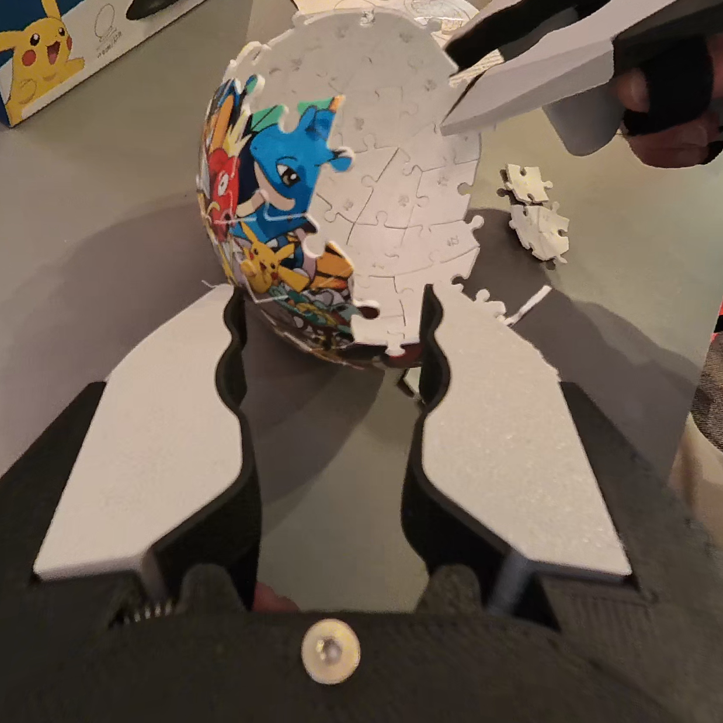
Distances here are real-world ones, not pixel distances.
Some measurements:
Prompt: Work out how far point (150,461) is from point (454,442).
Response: around 4.9cm

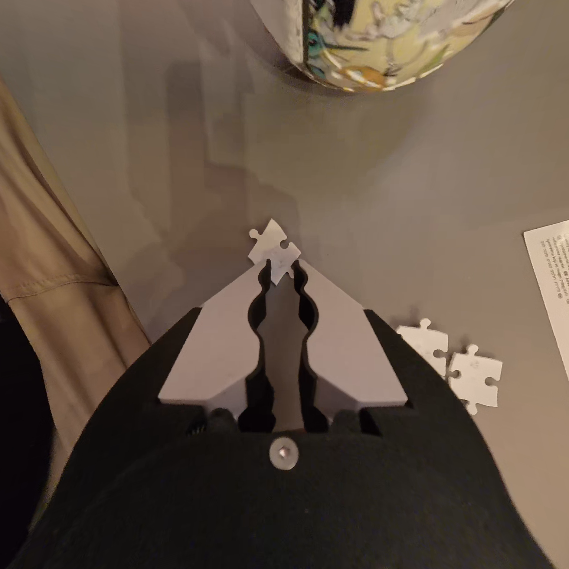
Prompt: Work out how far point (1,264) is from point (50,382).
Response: around 9.0cm

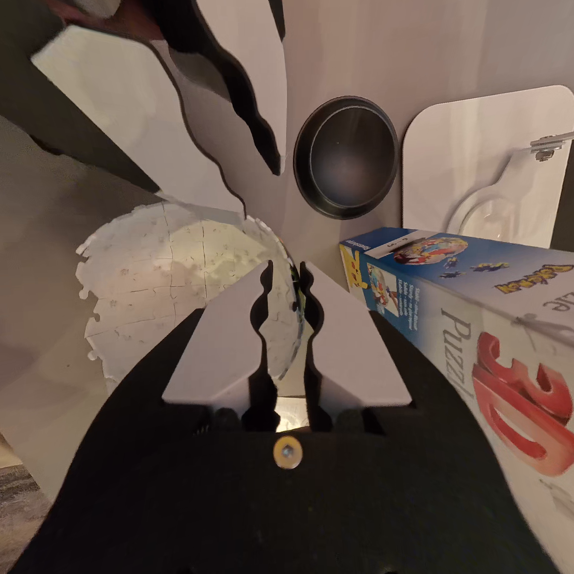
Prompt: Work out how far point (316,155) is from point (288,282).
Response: around 11.3cm

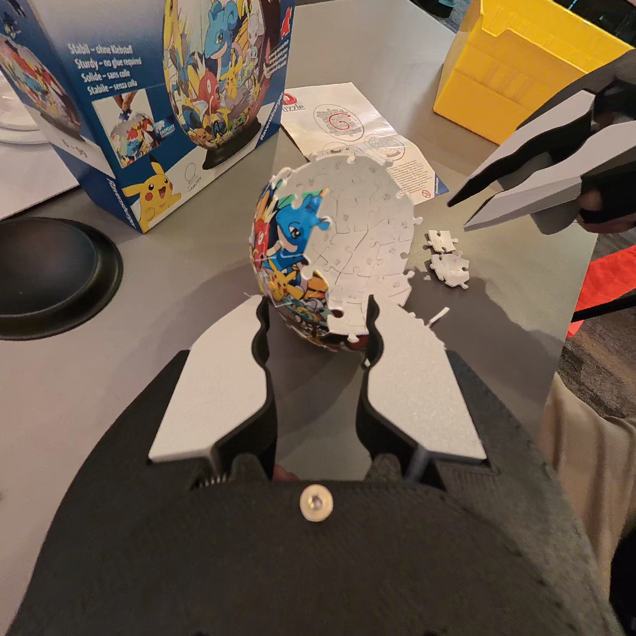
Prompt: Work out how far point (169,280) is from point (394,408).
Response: around 18.8cm

